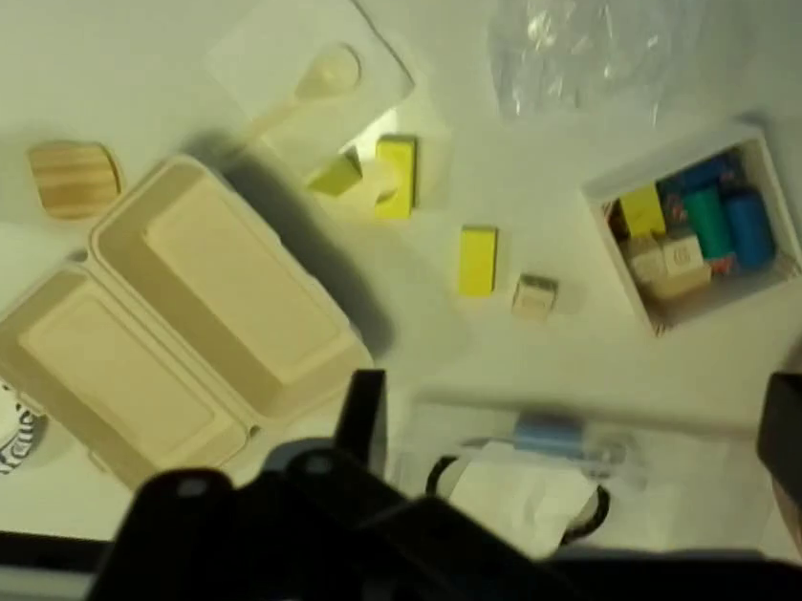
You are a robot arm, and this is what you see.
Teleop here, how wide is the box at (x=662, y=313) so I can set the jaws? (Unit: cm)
Roughly 14.2 cm
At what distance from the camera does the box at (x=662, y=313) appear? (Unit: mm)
Roughly 606 mm
